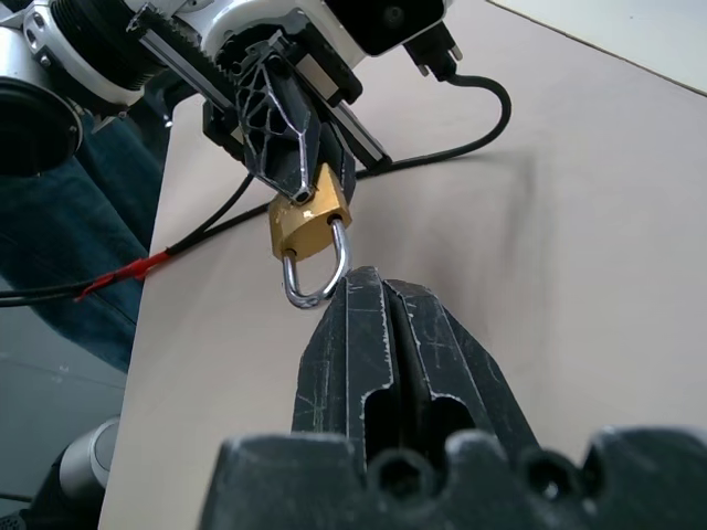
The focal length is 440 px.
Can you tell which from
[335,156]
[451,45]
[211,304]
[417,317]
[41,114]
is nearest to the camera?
[417,317]

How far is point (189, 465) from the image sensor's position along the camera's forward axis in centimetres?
20.9

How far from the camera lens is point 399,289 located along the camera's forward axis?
85mm

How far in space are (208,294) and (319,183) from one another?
190mm

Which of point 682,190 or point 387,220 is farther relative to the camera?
point 387,220

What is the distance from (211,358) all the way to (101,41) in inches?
6.87

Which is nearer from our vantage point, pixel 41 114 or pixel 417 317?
pixel 417 317

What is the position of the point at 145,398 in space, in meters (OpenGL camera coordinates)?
(-0.117, -0.078, -0.249)

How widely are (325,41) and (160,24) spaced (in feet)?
0.179

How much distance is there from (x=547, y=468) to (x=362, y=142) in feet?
0.527

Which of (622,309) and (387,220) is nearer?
(622,309)

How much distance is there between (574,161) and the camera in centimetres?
24.3

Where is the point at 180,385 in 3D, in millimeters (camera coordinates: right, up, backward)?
(-95, -69, -244)

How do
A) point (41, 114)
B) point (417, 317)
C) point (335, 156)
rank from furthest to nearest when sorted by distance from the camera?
point (41, 114) → point (335, 156) → point (417, 317)

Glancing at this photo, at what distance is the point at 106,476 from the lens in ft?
1.171

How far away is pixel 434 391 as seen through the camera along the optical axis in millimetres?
62

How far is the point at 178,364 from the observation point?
0.839 feet

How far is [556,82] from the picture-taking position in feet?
0.975

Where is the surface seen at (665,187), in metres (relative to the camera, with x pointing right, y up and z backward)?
(0.151, 0.036, -0.209)

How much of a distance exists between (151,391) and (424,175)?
21.2 centimetres

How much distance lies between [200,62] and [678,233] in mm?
208

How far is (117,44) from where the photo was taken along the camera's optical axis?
220 millimetres

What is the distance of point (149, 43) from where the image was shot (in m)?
0.143
